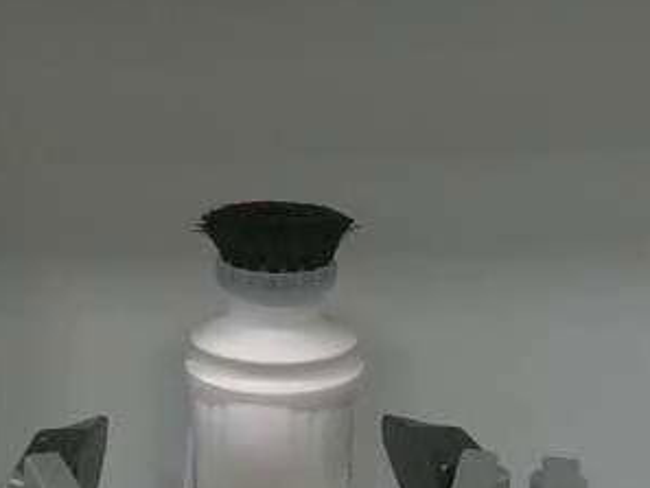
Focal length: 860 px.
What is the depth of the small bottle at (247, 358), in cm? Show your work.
Actual span: about 3.8 cm
Edge pixels: (186, 360), (359, 357)
Span in the image = sqrt((359 - 186)^2 + (360 - 357)^2) = 173 px
Depth = focal length * actual span / span in the image = 860 * 3.8 / 173 = 18.9 cm
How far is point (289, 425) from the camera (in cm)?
18.1
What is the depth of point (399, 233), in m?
0.239
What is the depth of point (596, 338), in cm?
23.7
